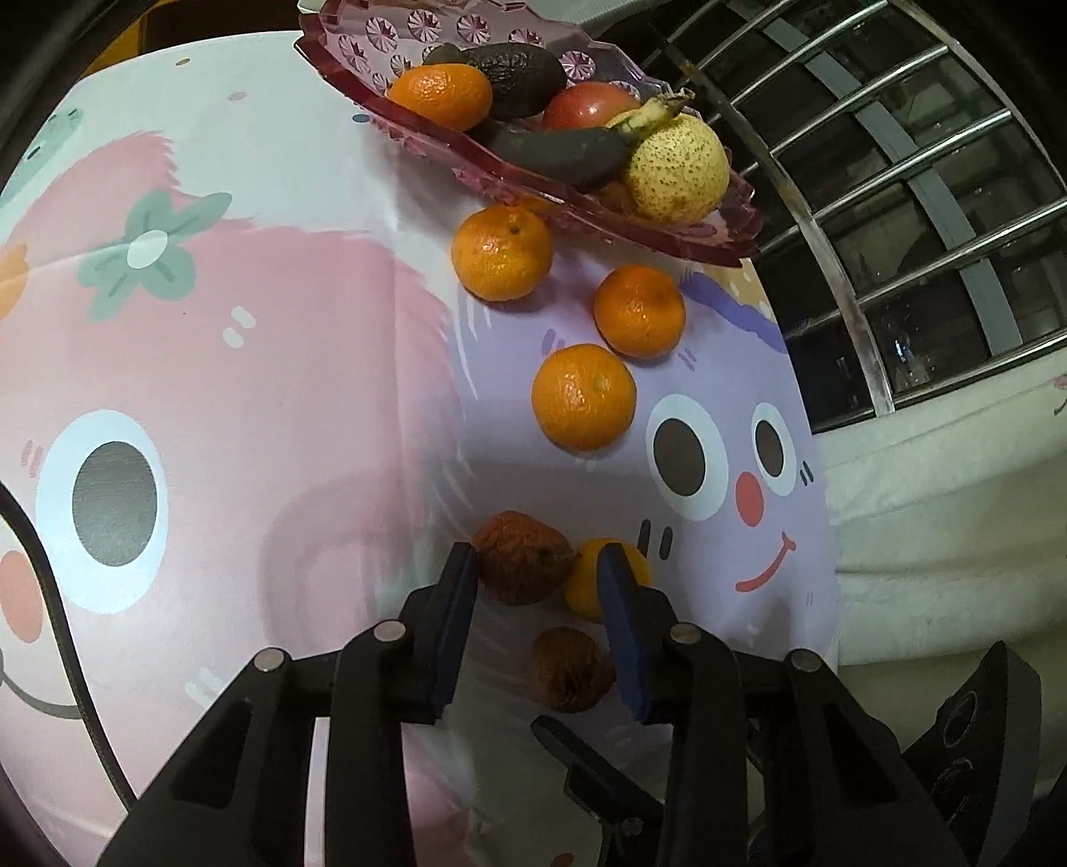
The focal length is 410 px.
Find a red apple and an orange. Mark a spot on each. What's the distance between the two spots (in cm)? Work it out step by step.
Red apple: at (591, 103), depth ≈ 16.4 cm
Orange: at (583, 395), depth ≈ 14.0 cm
Gap across the image ≈ 17.3 cm
Depth gap = 16.4 - 14.0 = 2.4 cm
Distance = √(gap across the image² + depth gap²) = √(17.3² + 2.4²) = 17.5 cm
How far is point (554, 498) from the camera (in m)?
0.159
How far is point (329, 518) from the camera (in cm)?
11.9
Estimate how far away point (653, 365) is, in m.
0.206
